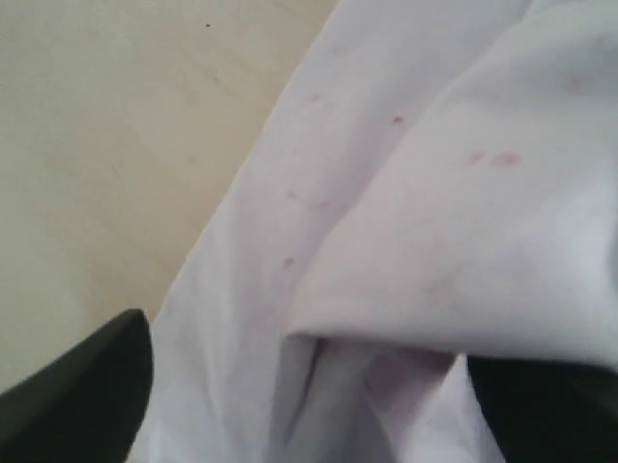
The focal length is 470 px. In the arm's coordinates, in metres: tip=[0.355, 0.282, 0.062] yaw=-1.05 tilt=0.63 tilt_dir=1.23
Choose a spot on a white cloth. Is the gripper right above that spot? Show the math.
White cloth: pixel (342, 231)
Going straight down, the gripper lands at: (379, 322)
Error right in the image ≈ -0.014 m
Error up in the image ≈ 0.034 m
Image right, in the arm's axes = (cos(yaw), sin(yaw)) = (cos(-1.05), sin(-1.05)) = (0.498, -0.867)
Image up, in the arm's axes = (-sin(yaw), cos(yaw)) = (0.867, 0.498)
Move = error right · image right + error up · image up = -0.014 · (0.498, -0.867) + 0.034 · (0.867, 0.498) = (0.023, 0.029) m
Target = tip + move = (0.355, 0.282) + (0.023, 0.029) = (0.378, 0.311) m
Length of the move = √(0.023² + 0.029²) = 0.037 m
Lined up (within 0.02 m)? 0.037 ≥ 0.02, so no
